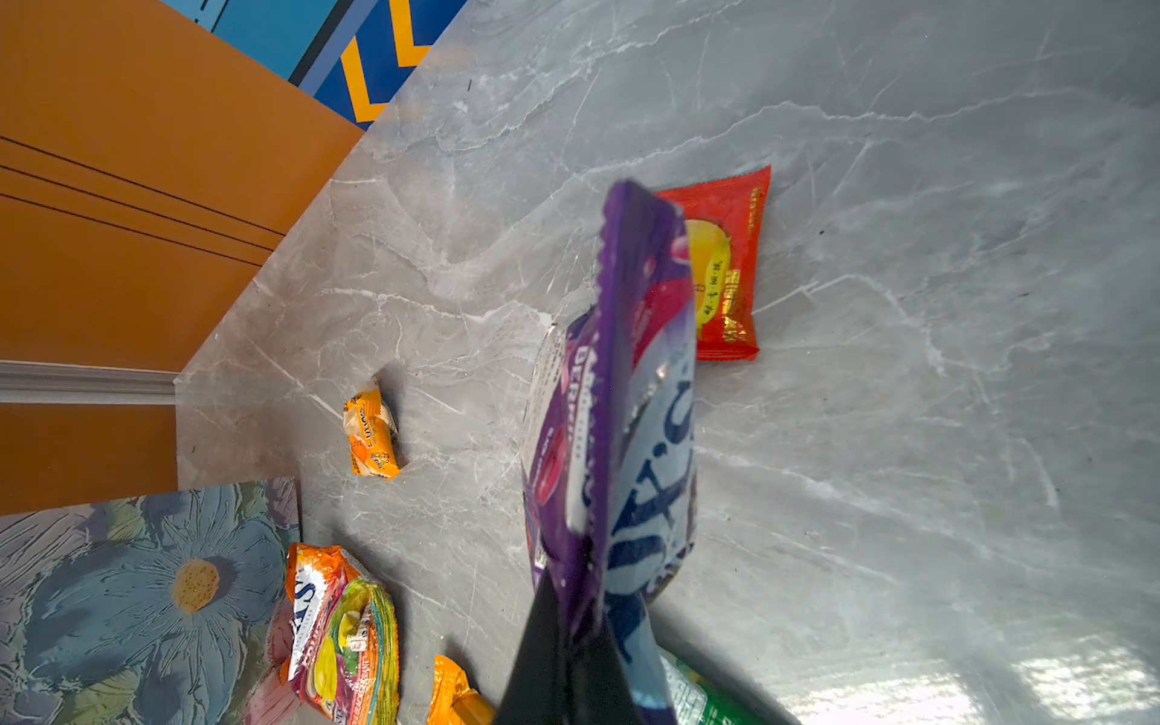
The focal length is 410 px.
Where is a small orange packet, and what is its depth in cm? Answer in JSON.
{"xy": [368, 424], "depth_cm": 36.6}
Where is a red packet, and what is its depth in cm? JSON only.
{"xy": [722, 205], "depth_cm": 23.7}
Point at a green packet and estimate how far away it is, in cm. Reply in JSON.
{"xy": [707, 698], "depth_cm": 20.5}
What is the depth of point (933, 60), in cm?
20.3
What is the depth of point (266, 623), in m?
0.376
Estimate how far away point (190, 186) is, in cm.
48.7
